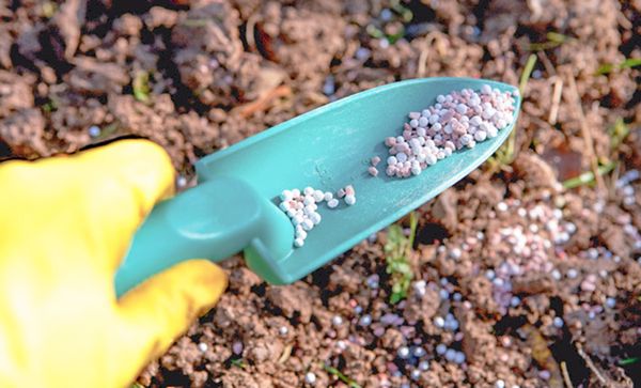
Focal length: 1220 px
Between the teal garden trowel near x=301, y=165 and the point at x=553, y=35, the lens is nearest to the teal garden trowel near x=301, y=165.
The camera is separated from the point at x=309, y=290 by 0.698 m.
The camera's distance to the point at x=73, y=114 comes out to 0.728 m.
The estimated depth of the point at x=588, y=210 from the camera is 0.746 m.
